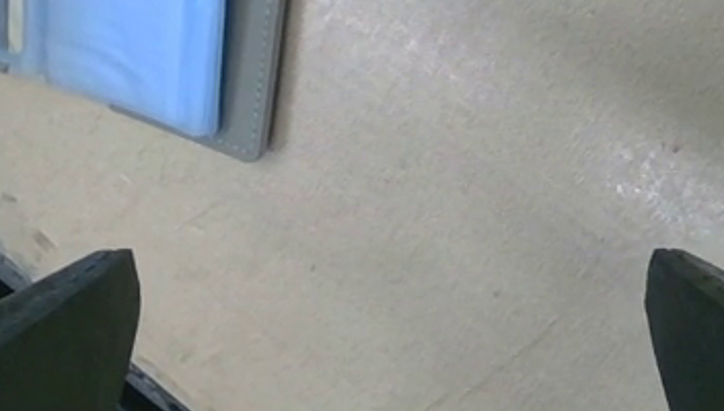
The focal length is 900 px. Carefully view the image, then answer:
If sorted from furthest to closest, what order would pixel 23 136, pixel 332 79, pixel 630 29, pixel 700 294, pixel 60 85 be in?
pixel 23 136
pixel 60 85
pixel 332 79
pixel 630 29
pixel 700 294

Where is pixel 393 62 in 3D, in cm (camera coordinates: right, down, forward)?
(0.9, -3.8, 23.3)

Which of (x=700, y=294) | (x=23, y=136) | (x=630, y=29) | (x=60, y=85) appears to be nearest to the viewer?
(x=700, y=294)

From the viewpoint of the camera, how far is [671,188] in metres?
0.21

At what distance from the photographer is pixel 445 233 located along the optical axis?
0.799 feet

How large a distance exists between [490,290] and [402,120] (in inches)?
2.04

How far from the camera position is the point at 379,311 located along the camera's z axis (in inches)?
10.35

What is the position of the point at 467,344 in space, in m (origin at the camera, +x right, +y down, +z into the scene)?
(0.030, 0.038, 0.253)

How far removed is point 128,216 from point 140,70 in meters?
0.06

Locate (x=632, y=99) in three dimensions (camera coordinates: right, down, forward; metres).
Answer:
(0.064, -0.025, 0.208)

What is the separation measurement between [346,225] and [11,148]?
0.13 m

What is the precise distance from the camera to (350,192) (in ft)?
0.83

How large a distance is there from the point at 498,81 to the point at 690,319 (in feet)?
0.35

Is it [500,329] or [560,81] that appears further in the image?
[500,329]

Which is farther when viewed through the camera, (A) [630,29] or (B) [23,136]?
(B) [23,136]

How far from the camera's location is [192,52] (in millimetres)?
246

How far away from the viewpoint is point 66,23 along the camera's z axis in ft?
0.86

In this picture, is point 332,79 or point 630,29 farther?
point 332,79

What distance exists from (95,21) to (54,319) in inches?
6.37

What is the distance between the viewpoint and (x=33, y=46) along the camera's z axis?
27.5 centimetres

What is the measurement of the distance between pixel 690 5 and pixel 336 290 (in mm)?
130

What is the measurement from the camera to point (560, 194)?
224 millimetres

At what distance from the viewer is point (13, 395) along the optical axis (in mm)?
104
